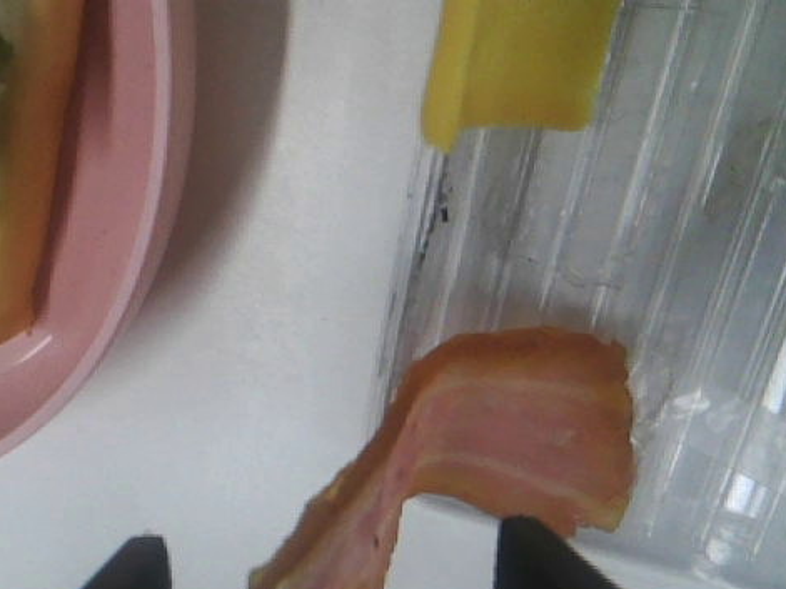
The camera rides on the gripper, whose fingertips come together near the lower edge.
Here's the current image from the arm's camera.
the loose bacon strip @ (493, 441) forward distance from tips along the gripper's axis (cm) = 5.8
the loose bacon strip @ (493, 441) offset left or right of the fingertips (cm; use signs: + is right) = 3.8
